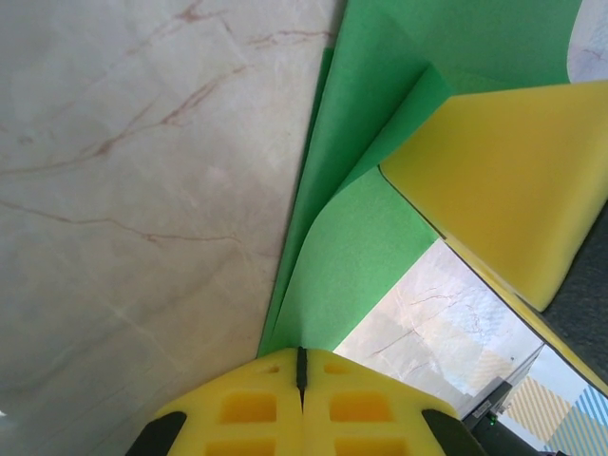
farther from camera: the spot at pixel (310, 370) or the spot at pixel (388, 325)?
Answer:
The spot at pixel (388, 325)
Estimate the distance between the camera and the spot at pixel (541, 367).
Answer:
63.0 cm
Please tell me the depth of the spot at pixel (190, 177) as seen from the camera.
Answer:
5.3 cm
